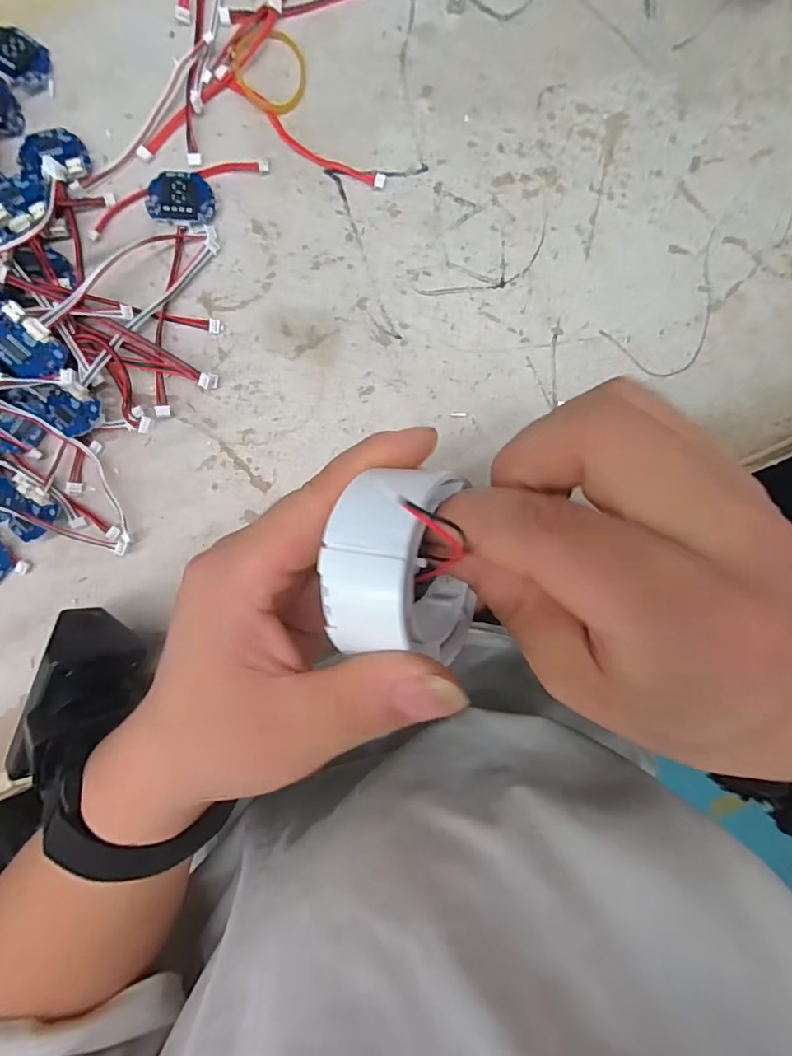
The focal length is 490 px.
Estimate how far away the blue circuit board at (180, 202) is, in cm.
21.8
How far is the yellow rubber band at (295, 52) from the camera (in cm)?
21.6
